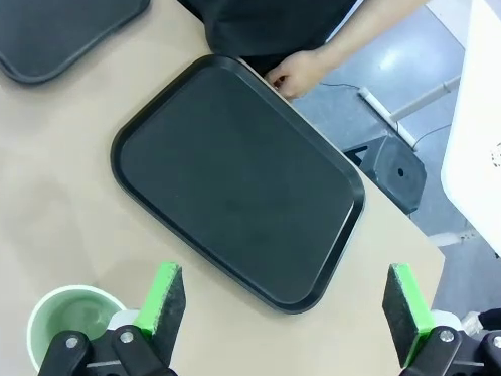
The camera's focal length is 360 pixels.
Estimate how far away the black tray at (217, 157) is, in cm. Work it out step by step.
True size ≈ 34.5 cm
Edges: (153, 100), (337, 263)
Apparent size = sqrt((337 - 153)^2 + (263 - 100)^2) = 246 px
Distance = focal length * true size / apparent size = 360 * 34.5 / 246 = 50.5 cm
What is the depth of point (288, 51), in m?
0.599
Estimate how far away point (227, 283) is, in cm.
44.4
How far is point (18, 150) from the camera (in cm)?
35.0
